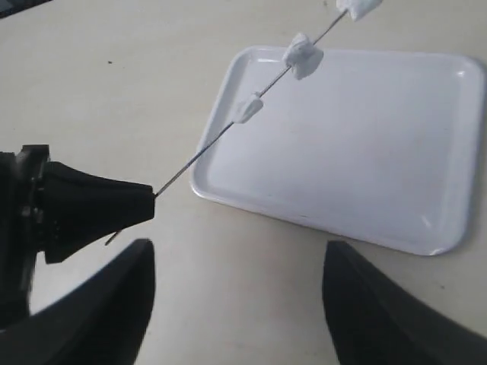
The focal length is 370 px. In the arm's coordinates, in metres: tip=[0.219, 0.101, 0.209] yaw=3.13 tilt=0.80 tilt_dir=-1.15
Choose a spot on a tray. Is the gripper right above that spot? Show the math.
Tray: pixel (359, 151)
Going straight down, the gripper lands at: (341, 293)
Offset right in the image ≈ 0.026 m
Offset up in the image ≈ 0.128 m
Image right, in the arm's axes = (cos(yaw), sin(yaw)) = (cos(3.13), sin(3.13)) = (-1.000, 0.012)
Image up, in the arm's axes = (-sin(yaw), cos(yaw)) = (-0.012, -1.000)
Move = offset right × image right + offset up × image up = 0.026 × (-1.000, 0.012) + 0.128 × (-0.012, -1.000) = (-0.028, -0.128) m
Target = tip + move = (0.219, 0.101) + (-0.028, -0.128) = (0.191, -0.027) m
Length of the move = √((-0.028)² + (-0.128)²) = 0.131 m
Lined up (within 0.02 m)? 0.131 ≥ 0.02, so no
